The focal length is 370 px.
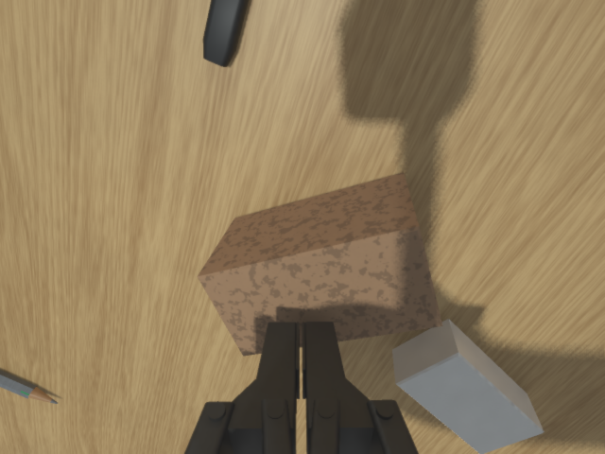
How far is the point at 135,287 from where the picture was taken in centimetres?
19.7

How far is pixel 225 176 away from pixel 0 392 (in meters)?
0.260

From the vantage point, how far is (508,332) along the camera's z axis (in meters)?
0.177

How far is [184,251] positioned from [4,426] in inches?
10.08

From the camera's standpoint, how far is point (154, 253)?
0.602 ft

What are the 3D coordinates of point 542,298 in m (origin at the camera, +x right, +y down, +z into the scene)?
(0.108, 0.032, 0.165)

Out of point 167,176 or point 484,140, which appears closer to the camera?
point 484,140

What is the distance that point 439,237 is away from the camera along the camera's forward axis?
158mm

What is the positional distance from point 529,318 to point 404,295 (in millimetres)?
93

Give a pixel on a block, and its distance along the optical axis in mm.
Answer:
(464, 389), 168 mm

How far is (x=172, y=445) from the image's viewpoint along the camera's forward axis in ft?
0.885

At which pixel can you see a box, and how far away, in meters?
(325,267), 0.117 meters

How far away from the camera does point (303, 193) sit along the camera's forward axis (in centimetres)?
15.6

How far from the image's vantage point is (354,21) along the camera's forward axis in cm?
12.3

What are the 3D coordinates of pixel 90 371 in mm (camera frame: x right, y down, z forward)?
(-139, 94, 239)

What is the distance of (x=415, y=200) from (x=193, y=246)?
0.105 metres

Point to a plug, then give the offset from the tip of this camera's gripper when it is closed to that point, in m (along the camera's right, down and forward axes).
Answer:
(223, 30), offset (-0.026, -0.104, -0.001)

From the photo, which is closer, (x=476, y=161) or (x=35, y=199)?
(x=476, y=161)

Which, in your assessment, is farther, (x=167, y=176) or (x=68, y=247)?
(x=68, y=247)

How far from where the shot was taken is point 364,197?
5.40 inches
